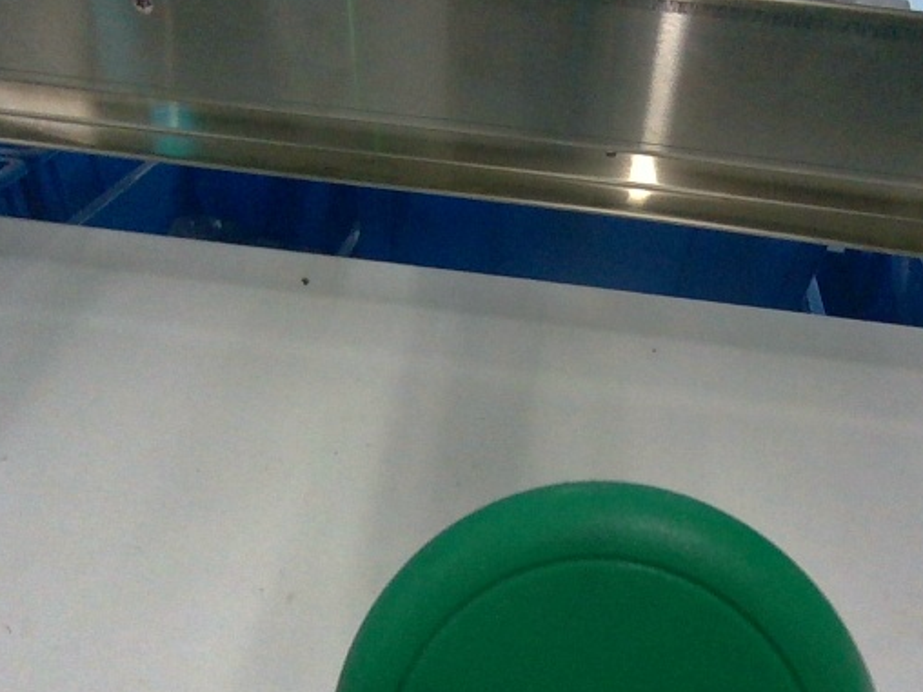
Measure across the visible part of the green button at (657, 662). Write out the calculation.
Actual span ~ 4.8 cm
Edges: (346, 662), (863, 662)
Span in pixels = 863 - 346 = 517 px
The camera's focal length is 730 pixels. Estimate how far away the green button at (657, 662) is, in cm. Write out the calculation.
Depth = focal length * actual span / span in pixels = 730 * 4.8 / 517 = 6.8 cm
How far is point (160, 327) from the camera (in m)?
0.400
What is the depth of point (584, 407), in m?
0.384
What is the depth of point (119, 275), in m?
0.424
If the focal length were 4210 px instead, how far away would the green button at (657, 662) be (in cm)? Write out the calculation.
Depth = focal length * actual span / span in pixels = 4210 * 4.8 / 517 = 39.1 cm
